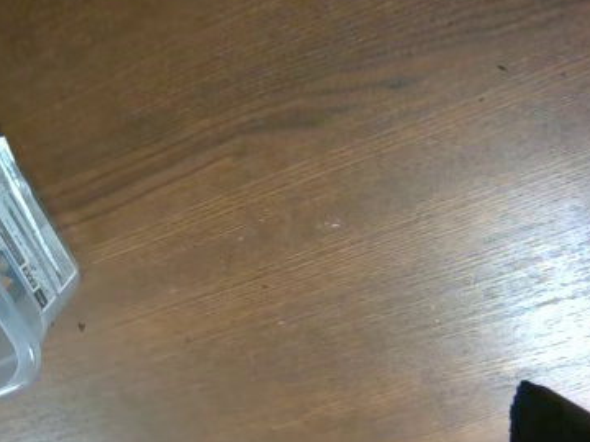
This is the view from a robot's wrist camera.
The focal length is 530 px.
Now find how far the spot at pixel (x=336, y=241) is from the spot at pixel (x=390, y=197). I need it in cm. -> 4.0cm.
Need the farther of the spot at pixel (x=589, y=380) and the spot at pixel (x=459, y=128) from the camera. -> The spot at pixel (x=589, y=380).
need distance the spot at pixel (x=589, y=380) to the spot at pixel (x=374, y=279)
I need it in cm. -> 15.0cm.
the camera and the spot at pixel (x=390, y=197) less than 50cm apart? -> Yes.
How far is the spot at pixel (x=336, y=241) from where the picture was taken? I need it in cm. -> 32.1cm.
